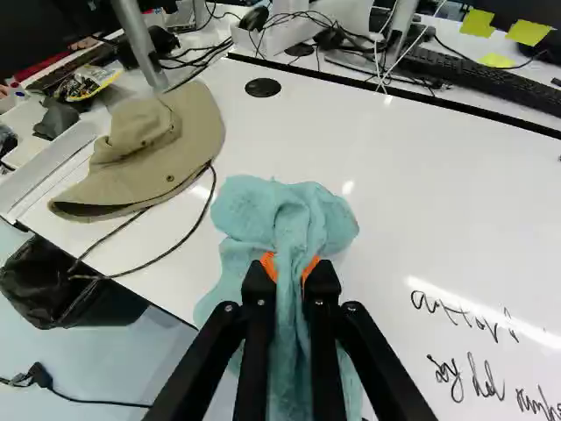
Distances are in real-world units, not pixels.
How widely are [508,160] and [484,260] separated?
9.66 inches

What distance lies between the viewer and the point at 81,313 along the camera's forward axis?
65.4 centimetres

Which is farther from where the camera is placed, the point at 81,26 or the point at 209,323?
the point at 81,26

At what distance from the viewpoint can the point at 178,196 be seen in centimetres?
33.8

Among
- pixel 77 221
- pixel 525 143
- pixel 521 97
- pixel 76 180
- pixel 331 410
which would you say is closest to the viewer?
pixel 331 410

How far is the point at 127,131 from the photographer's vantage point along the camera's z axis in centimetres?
31.0

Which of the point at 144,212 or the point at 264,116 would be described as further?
the point at 264,116

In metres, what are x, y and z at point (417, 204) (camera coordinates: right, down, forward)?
(0.207, -0.023, 0.335)

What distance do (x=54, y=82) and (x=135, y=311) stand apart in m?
0.855

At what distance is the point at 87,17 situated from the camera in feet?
1.456

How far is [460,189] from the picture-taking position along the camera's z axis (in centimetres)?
35.2

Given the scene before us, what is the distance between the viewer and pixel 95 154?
0.314m

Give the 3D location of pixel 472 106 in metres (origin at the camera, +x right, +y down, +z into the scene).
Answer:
(0.424, -0.259, 0.471)

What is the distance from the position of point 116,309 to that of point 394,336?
97.8cm

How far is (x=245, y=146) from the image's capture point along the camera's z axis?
401 mm

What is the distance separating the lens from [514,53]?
0.624 metres

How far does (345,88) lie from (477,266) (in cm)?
46.4

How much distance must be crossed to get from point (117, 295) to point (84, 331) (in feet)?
1.313

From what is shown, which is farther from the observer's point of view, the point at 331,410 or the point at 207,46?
the point at 207,46

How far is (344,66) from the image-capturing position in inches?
22.07

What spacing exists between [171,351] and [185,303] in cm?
86.3

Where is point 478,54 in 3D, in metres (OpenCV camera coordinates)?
(0.573, -0.497, 0.606)

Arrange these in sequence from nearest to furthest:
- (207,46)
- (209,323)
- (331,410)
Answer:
(331,410) < (209,323) < (207,46)
